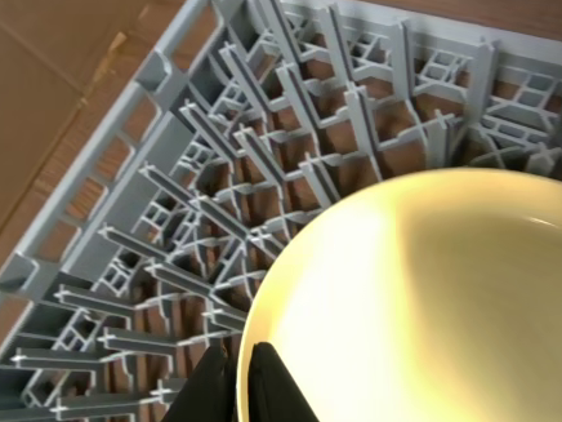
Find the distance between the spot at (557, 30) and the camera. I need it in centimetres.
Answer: It's about 34 cm away.
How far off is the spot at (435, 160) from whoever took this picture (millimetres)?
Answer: I'd say 313 mm.
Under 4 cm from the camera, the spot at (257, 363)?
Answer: no
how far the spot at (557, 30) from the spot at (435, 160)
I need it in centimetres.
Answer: About 14 cm.
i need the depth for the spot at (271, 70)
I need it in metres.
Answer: Roughly 0.39 m.
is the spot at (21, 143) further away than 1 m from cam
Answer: no
